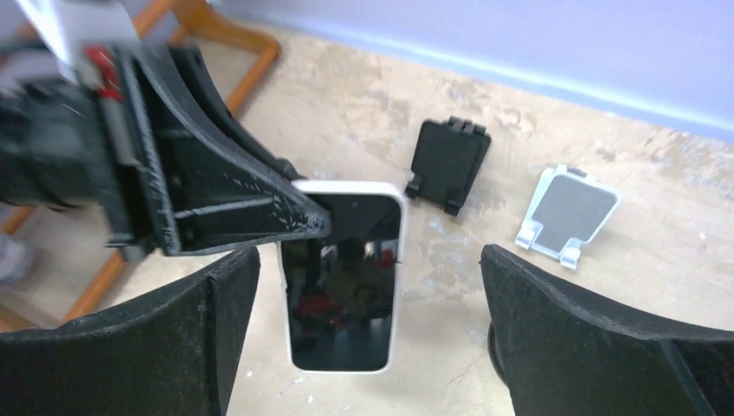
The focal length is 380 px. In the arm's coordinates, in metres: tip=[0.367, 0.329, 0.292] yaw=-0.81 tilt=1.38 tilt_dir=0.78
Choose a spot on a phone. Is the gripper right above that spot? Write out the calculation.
Phone: pixel (340, 269)
Spot straight below the gripper: (387, 314)
Gap right in the image ≈ -0.026 m
Gap up in the image ≈ 0.022 m
Image right, in the arm's axes = (cos(yaw), sin(yaw)) = (cos(-0.81), sin(-0.81)) = (0.689, -0.724)
Image up, in the arm's axes = (-sin(yaw), cos(yaw)) = (0.724, 0.689)
Move = gap right * image right + gap up * image up = -0.026 * (0.689, -0.724) + 0.022 * (0.724, 0.689) = (-0.002, 0.034) m
Target = tip + move = (0.367, 0.329) + (-0.002, 0.034) = (0.365, 0.363) m
Distance to move = sqrt((-0.002)^2 + 0.034^2) = 0.034 m
Lined up (within 0.02 m)? 0.034 >= 0.02, so no
